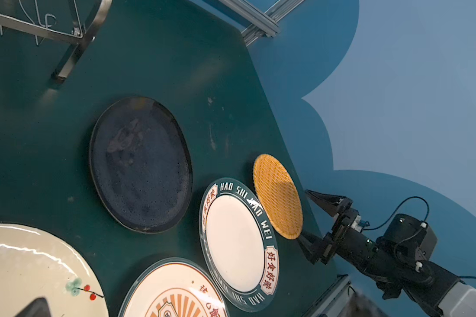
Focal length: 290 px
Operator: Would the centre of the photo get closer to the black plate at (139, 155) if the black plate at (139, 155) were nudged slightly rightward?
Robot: yes
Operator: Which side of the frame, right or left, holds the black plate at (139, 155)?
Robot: left
